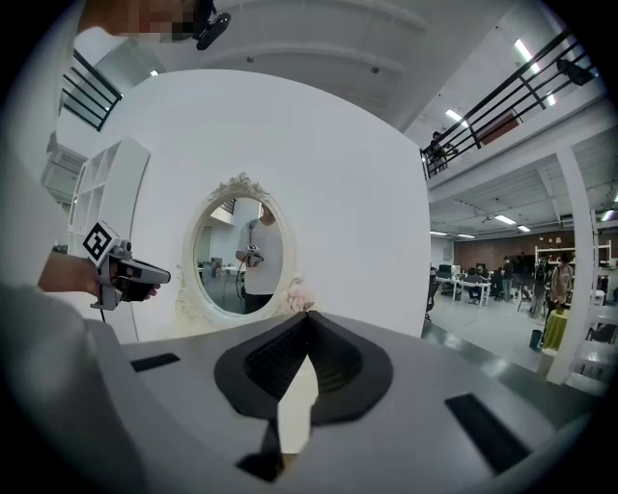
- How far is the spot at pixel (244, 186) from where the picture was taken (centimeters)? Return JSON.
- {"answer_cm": 59}
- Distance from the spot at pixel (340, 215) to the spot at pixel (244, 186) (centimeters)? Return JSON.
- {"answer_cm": 45}
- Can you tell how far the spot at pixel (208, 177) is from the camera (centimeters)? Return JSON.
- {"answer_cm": 60}
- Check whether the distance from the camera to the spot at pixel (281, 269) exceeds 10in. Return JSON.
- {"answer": true}
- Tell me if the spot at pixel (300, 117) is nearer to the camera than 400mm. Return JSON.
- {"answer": false}
